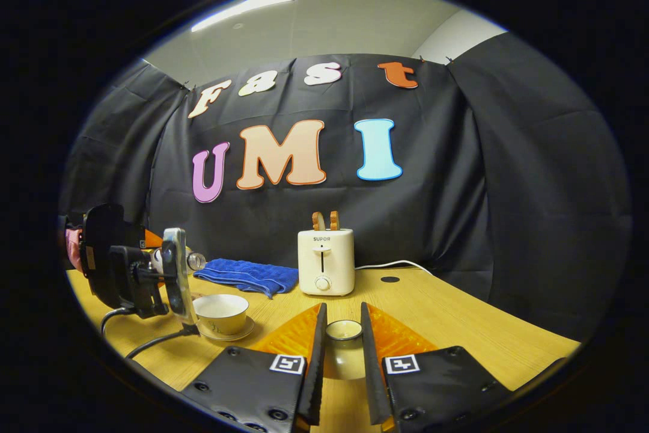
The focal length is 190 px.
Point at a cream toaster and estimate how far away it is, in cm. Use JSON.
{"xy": [326, 261], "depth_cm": 43.0}
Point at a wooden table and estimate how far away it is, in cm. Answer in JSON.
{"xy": [442, 325], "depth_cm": 25.1}
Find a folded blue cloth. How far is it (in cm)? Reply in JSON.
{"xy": [247, 276], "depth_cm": 47.0}
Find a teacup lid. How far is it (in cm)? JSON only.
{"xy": [344, 337], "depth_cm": 10.9}
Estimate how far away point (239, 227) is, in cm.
72.3
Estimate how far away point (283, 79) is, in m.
0.734
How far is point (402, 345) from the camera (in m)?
0.081
